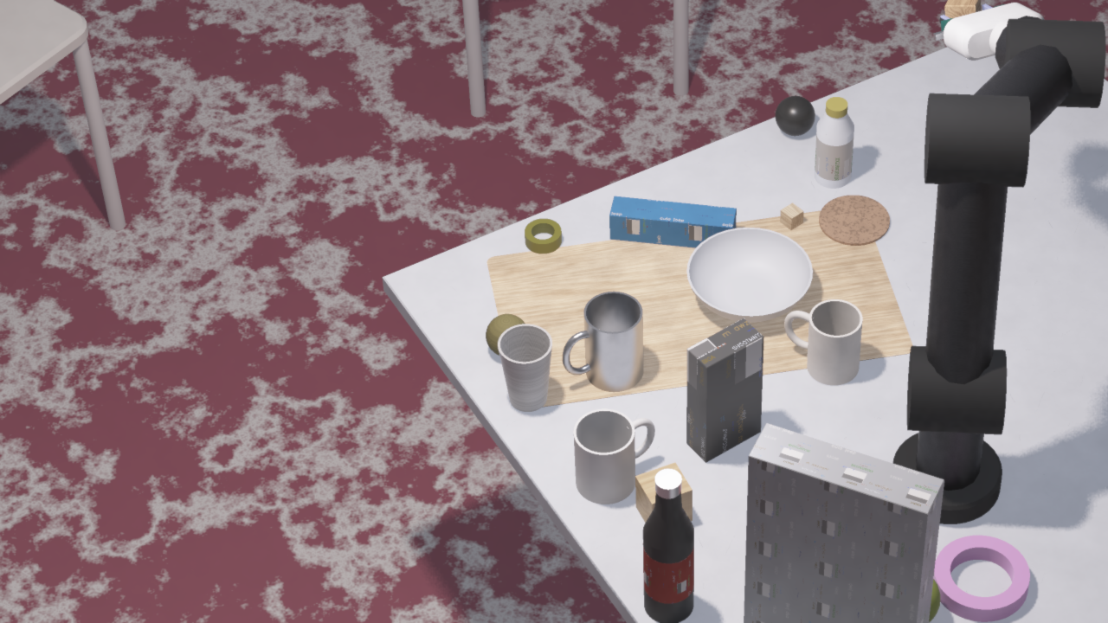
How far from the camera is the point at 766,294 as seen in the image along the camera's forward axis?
3.50 metres

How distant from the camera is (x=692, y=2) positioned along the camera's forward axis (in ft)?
16.65

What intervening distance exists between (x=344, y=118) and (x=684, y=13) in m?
0.66

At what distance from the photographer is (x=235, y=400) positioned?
14.386 ft

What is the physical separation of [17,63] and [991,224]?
6.307 feet

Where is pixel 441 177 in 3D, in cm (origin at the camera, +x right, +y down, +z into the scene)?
(-20.3, -24.2, 474.9)

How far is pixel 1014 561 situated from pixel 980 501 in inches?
3.71

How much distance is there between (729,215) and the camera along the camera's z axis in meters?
3.55

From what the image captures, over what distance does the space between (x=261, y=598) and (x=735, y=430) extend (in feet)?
3.56

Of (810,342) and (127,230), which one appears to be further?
(127,230)

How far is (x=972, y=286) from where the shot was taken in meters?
3.03

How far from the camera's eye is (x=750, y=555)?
3022mm

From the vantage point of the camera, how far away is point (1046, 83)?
3045 millimetres

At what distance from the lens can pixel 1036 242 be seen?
3562 millimetres

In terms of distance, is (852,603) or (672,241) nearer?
(852,603)

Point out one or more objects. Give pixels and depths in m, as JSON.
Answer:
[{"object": "mug", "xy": [610, 342], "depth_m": 3.329}]

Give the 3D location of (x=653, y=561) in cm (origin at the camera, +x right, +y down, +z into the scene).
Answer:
(11.6, 29.1, 305.5)

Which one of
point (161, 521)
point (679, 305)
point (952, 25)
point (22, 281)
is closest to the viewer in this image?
point (952, 25)
